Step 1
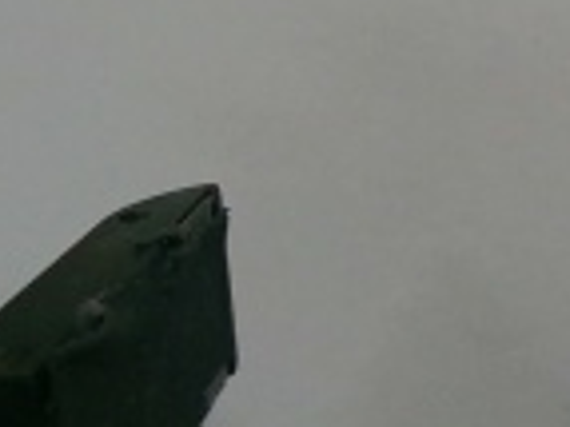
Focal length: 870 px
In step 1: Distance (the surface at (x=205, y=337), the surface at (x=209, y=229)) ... 1.1cm
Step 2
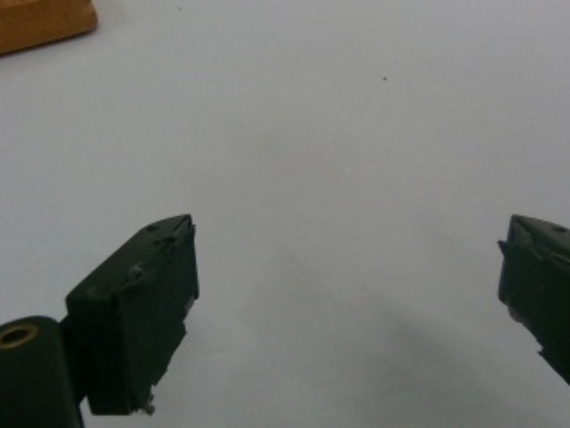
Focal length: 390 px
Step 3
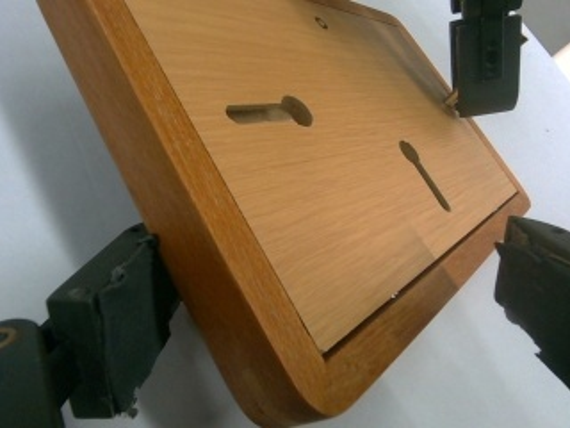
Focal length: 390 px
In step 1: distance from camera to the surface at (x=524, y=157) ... 14.7cm
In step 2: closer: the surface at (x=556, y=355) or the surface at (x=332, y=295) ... the surface at (x=556, y=355)
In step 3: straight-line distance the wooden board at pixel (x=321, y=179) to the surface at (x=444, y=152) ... 8.6cm
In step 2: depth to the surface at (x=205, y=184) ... 15.2cm
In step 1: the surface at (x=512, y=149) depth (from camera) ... 14.8cm
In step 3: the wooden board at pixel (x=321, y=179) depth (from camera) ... 8.4cm
